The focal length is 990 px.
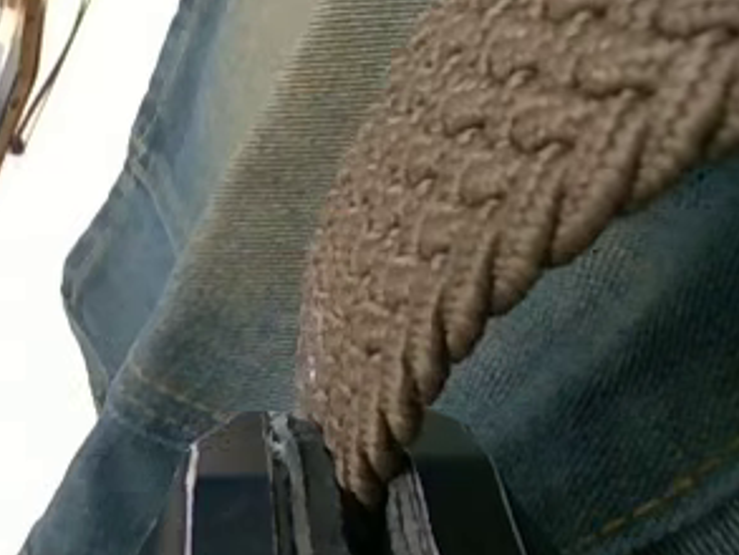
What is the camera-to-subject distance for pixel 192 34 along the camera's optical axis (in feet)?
1.151

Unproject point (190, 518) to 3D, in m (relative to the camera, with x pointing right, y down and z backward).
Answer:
(-0.013, 0.017, -0.068)

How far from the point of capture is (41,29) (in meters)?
0.741

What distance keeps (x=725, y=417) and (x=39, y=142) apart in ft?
2.196

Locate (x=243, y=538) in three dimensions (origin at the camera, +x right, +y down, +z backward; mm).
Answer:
(-9, 18, -65)

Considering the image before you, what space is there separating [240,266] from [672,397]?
0.112 metres

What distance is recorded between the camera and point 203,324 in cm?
19.7

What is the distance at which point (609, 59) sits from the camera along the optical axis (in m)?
0.067

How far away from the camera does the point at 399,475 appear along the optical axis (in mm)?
72

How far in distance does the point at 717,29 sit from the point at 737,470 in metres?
0.046

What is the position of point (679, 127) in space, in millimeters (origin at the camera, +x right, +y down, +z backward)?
(19, -9, -63)

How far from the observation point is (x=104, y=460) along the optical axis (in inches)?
8.23

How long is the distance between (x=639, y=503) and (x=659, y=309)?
2.0 cm

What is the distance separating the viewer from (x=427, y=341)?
0.072m

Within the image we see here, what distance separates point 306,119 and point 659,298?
0.344ft

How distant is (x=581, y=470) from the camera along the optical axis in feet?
0.352

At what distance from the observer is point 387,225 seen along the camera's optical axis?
80 mm
